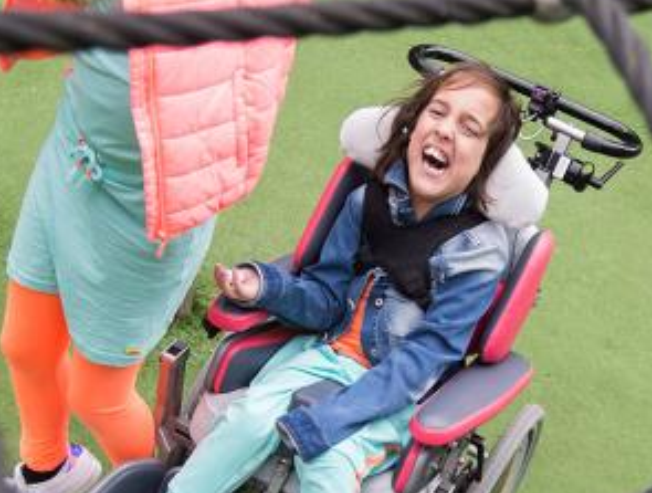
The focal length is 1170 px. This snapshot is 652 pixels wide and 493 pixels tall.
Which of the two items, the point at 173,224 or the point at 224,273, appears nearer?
the point at 173,224

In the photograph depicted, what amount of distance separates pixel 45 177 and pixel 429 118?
526mm

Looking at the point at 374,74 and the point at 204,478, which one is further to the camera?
the point at 374,74

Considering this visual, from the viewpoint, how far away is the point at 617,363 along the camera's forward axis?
7.52 ft

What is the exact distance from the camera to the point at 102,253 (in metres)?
1.49

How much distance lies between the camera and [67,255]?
4.97 feet

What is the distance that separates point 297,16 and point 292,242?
5.82 feet

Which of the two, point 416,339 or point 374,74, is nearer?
point 416,339

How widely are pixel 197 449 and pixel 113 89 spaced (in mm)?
482

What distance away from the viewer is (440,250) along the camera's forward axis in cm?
161

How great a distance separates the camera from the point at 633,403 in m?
2.21

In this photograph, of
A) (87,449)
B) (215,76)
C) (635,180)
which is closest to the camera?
(215,76)

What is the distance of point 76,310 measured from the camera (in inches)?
60.9

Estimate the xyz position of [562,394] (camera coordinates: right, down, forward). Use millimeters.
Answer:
(443, 277, 2201)

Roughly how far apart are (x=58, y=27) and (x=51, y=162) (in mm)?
988

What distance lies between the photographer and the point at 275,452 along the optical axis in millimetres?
1551

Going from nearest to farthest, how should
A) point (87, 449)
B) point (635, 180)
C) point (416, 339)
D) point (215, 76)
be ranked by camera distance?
point (215, 76)
point (416, 339)
point (87, 449)
point (635, 180)

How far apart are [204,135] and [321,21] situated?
2.44 ft

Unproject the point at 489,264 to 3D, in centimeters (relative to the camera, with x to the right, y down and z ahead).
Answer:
(22, 2, 159)

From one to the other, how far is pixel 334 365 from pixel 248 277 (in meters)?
0.17

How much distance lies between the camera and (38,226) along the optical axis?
157cm

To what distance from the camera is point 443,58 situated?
74.0 inches

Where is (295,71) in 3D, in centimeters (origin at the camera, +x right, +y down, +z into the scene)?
(-8, -44, 290)
